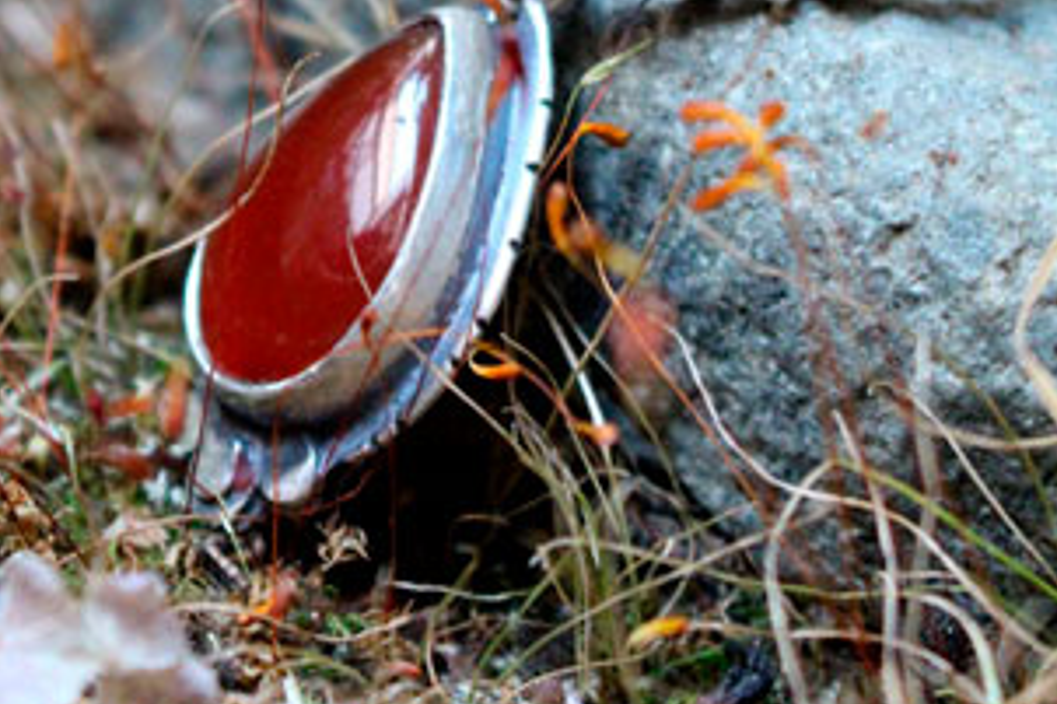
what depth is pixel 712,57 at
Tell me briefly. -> 21.0cm.
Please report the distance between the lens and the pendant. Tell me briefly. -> Close to 20.0cm.
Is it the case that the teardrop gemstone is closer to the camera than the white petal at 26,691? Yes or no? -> no
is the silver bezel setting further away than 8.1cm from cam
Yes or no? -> yes
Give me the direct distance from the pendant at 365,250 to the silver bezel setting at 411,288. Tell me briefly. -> Straight line: 0.5cm.
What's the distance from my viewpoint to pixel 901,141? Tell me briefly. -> About 20.1cm from the camera.
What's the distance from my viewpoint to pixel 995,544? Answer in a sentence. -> It's roughly 19.7cm from the lens.
